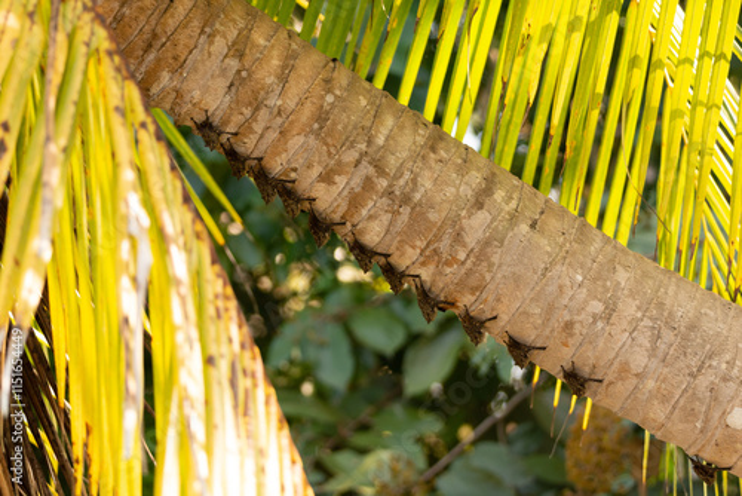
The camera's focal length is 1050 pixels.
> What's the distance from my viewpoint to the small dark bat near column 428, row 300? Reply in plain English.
125.7 centimeters from the camera.
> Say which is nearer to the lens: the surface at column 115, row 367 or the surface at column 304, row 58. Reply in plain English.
Closer: the surface at column 115, row 367
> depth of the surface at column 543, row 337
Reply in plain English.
The camera is 126.0 centimeters from the surface at column 543, row 337.
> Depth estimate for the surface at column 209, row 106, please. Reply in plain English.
Roughly 118.4 centimeters.
